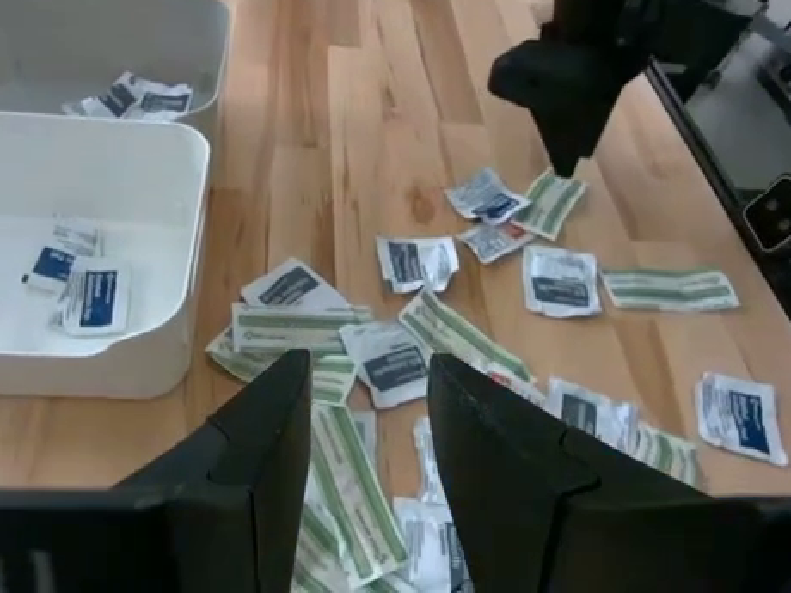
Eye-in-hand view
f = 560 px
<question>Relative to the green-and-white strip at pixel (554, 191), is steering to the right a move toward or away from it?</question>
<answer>Toward</answer>
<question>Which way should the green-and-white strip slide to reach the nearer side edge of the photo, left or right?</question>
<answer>Right</answer>
